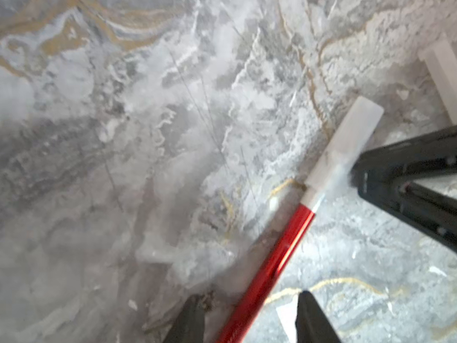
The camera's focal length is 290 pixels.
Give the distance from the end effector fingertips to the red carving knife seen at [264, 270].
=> 0.6 in.
